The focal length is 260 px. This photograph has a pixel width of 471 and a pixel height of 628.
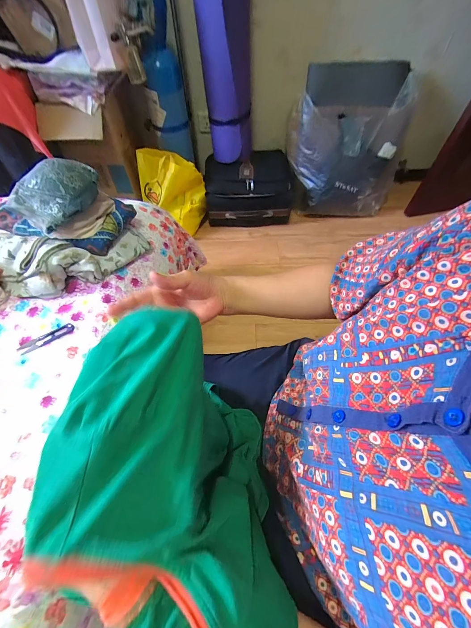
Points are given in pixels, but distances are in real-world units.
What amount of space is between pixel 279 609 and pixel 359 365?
22.8 centimetres

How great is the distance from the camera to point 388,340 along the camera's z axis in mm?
249

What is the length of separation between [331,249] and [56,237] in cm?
114.1

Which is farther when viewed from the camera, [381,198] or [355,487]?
[381,198]

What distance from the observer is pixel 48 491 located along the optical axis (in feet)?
0.694

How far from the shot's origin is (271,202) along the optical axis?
134.3 cm

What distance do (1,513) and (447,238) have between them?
647 millimetres

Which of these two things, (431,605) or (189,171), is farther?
(189,171)

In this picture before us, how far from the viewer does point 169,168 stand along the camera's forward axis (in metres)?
1.237

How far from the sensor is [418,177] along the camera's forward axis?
1516 mm

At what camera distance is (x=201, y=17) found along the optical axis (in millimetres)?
1128

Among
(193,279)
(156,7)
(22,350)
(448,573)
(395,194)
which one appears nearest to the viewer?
(448,573)

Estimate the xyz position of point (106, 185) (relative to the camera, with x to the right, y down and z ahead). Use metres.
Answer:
(-0.656, -0.656, 1.346)

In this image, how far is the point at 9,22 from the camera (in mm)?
884

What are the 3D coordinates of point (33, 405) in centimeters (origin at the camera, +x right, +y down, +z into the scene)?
(-35.3, 16.0, 46.2)

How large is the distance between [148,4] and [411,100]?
110.3 centimetres

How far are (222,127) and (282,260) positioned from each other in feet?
2.262

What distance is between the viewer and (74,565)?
0.192m

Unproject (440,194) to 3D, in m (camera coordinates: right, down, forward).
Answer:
(0.963, -0.560, 1.243)

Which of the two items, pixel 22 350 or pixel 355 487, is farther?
pixel 22 350

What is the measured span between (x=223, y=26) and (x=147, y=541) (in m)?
1.569

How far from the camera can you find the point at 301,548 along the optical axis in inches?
12.22

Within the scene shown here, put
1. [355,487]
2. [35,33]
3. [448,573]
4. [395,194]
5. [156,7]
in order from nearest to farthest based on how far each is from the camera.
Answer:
1. [448,573]
2. [355,487]
3. [35,33]
4. [156,7]
5. [395,194]
